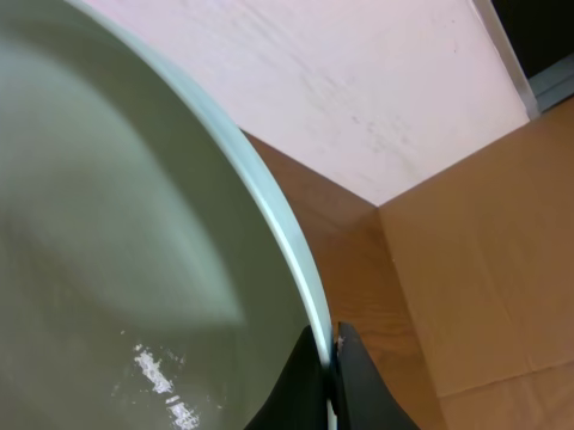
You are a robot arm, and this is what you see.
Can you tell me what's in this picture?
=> A large, pale green, rounded dish-like object fills the left side beside the dark tips of a gripper, with brown and whitish flat surfaces behind it.
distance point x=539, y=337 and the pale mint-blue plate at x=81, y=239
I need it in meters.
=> 0.633 m
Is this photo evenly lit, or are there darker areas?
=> The lighting is uneven, with bright pale areas and darker, shadowed ones.
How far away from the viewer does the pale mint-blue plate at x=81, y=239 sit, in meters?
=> 0.130 m
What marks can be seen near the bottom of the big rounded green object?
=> Whitish, flaky-looking patches
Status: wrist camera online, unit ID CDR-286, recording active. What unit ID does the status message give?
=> CDR-286
